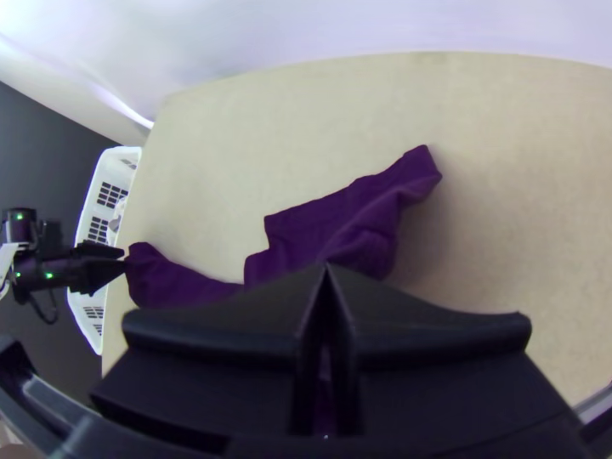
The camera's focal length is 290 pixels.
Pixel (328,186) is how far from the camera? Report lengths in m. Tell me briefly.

0.310 metres, roughly.

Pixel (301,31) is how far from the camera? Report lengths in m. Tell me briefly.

0.399 metres, roughly.

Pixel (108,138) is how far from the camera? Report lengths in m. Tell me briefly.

1.252 metres, roughly.

